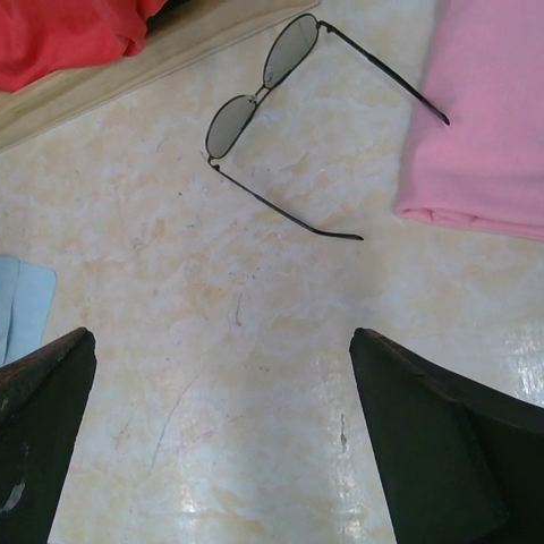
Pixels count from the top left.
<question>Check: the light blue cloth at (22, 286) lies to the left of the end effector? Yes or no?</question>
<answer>Yes.</answer>
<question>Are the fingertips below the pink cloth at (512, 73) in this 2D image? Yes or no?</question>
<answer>Yes.</answer>
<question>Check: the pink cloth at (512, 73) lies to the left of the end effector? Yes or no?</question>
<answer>No.</answer>
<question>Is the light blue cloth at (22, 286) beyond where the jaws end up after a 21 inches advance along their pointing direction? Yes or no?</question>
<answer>No.</answer>
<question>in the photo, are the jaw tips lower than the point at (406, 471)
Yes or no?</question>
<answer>No.</answer>
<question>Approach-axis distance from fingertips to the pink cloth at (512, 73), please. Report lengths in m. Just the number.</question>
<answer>0.206</answer>
